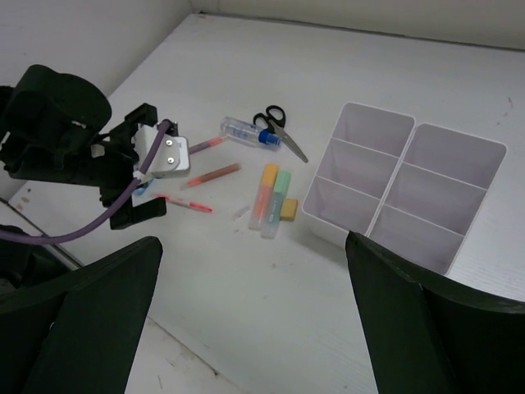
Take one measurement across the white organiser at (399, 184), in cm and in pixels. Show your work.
Physical span ≈ 19.2 cm
Edges: (320, 164), (477, 211)
Apparent span = √((477 - 320)² + (211 - 164)²) = 164 px
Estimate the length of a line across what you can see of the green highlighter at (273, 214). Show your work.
Physical span ≈ 11.9 cm
Edges: (266, 238), (286, 171)
Apparent span = √((286 - 266)² + (238 - 171)²) = 70 px
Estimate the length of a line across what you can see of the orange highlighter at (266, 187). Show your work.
Physical span ≈ 11.8 cm
Edges: (254, 229), (273, 164)
Apparent span = √((273 - 254)² + (229 - 164)²) = 68 px
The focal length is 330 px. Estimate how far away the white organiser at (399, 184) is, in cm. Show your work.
Depth = focal length × physical span / apparent span = 330 × 19.2 / 164 = 38.6 cm
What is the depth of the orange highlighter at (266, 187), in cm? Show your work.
Depth = focal length × physical span / apparent span = 330 × 11.8 / 68 = 57.3 cm
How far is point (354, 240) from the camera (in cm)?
13.6
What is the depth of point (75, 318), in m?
0.083
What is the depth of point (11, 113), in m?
0.272
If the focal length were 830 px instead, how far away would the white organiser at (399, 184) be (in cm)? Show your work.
Depth = focal length × physical span / apparent span = 830 × 19.2 / 164 = 97.2 cm
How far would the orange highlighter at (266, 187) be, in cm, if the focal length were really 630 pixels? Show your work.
Depth = focal length × physical span / apparent span = 630 × 11.8 / 68 = 109.3 cm
